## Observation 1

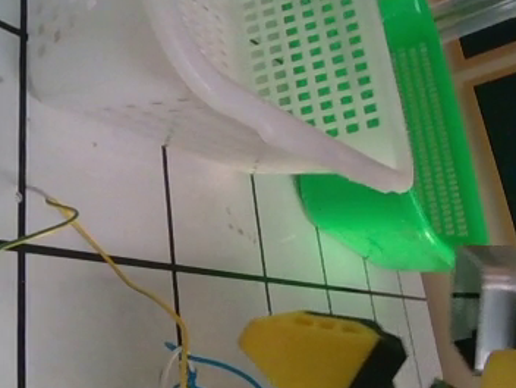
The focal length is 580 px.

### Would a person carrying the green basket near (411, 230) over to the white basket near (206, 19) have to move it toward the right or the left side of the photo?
left

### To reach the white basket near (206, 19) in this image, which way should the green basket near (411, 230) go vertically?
up

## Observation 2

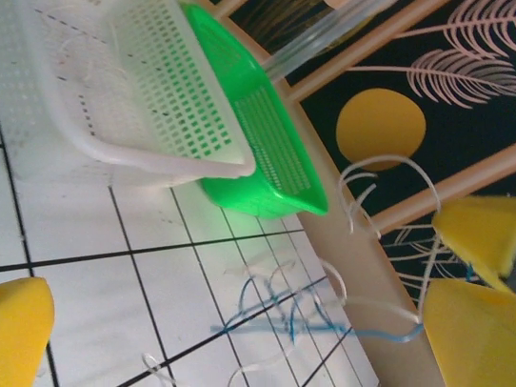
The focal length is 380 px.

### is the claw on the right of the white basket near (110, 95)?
yes

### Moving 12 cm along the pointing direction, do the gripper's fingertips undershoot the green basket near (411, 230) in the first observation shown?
yes

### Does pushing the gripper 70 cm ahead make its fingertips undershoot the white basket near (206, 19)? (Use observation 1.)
no

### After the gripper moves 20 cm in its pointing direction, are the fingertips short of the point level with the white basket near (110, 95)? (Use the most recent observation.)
yes

